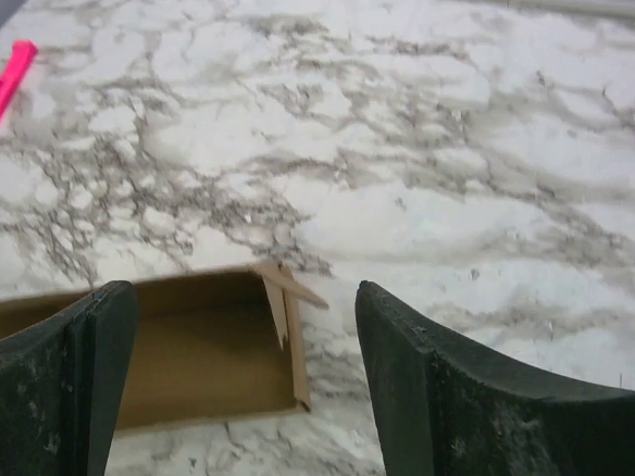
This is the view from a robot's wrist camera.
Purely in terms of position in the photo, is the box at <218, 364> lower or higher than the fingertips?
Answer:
The box at <218, 364> is lower in the photo.
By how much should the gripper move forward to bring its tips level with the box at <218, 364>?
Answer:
I'd say 7.0 cm.
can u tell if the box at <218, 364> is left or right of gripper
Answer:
My answer: left.
